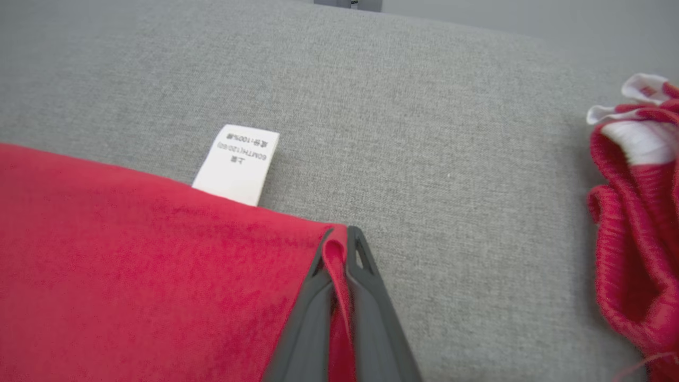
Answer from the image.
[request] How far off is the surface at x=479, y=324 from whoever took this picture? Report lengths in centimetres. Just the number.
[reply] 9.9
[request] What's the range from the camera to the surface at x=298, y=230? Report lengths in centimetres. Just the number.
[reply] 10.6
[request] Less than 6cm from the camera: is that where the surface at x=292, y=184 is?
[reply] No
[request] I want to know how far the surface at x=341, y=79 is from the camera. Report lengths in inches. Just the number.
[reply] 5.9
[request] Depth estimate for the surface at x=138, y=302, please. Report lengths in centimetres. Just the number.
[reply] 9.9
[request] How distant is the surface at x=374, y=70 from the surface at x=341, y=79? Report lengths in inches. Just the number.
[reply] 0.9
